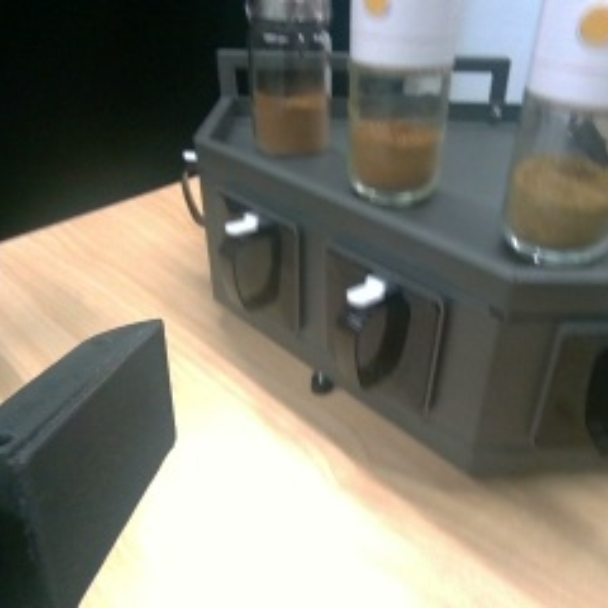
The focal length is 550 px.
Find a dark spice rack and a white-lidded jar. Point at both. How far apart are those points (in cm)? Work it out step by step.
Dark spice rack: pixel (485, 355), depth: about 26.1 cm
White-lidded jar: pixel (404, 31), depth: about 29.5 cm
Difference across the image: about 17.4 cm
Depth difference = 29.5 - 26.1 = 3.4 cm
Straight-line distance = sqrt(difference across the image^2 + depth difference^2) = sqrt(17.4^2 + 3.4^2) = 17.7 cm
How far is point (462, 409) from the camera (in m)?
0.284
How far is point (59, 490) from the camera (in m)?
0.065
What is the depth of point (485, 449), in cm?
29.0
